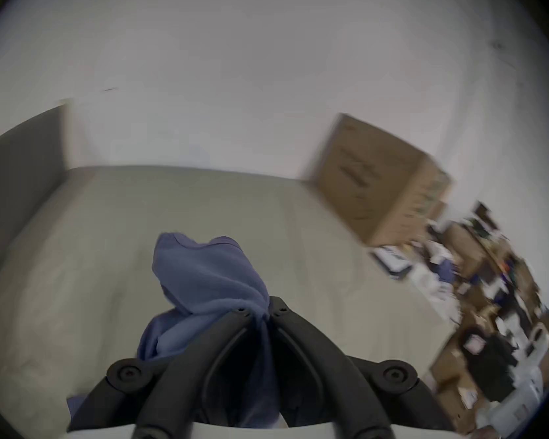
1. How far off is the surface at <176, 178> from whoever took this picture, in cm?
77.9 cm
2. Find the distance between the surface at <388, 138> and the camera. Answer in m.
0.702 m
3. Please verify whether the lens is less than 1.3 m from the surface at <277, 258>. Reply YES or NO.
YES
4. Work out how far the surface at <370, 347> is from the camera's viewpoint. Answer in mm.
410 mm
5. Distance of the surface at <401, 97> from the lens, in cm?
96.5 cm
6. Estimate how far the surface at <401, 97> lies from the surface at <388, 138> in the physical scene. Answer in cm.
70.9 cm
